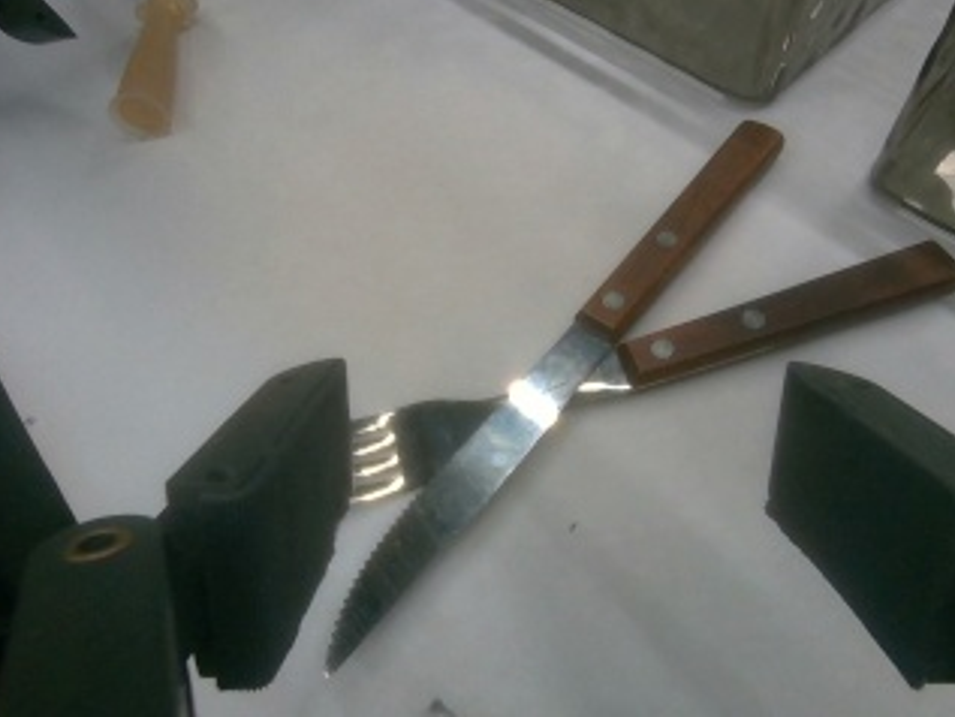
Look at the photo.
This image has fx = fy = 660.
Would the centre of the photo get closer to the matching wooden handle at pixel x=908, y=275 if the matching wooden handle were nudged slightly rightward?
no

Which way should a virtual pan shift the view, right or left, so that the matching wooden handle drifts toward the edge?
left

